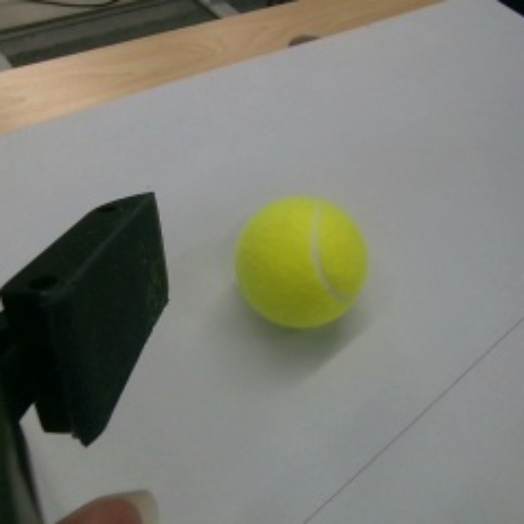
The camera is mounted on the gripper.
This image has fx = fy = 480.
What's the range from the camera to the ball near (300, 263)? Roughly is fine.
21cm
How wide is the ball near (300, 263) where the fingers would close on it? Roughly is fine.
6cm
